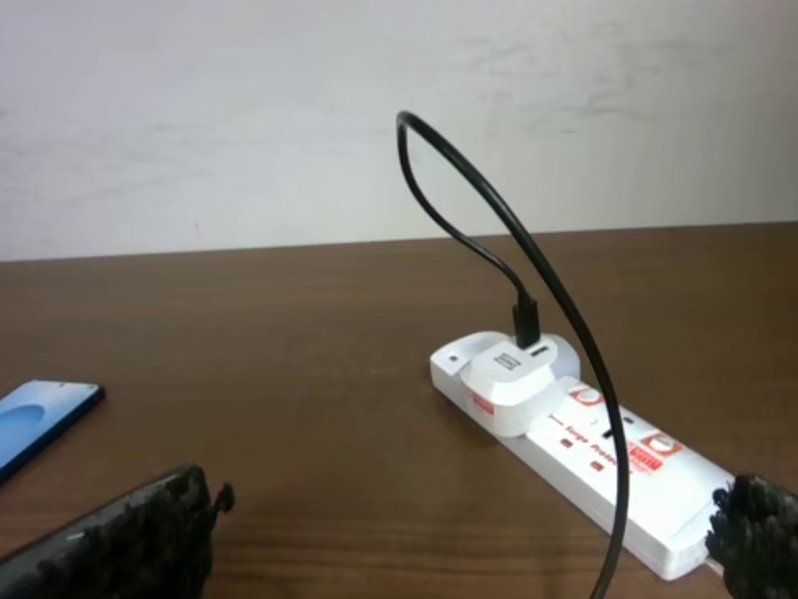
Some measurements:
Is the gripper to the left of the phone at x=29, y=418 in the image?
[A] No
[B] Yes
A
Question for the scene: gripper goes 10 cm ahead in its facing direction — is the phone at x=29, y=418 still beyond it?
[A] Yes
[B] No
A
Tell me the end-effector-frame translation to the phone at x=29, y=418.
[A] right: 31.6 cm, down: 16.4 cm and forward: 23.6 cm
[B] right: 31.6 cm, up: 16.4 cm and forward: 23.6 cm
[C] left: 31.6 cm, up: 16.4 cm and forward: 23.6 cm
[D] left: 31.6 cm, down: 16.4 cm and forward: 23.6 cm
D
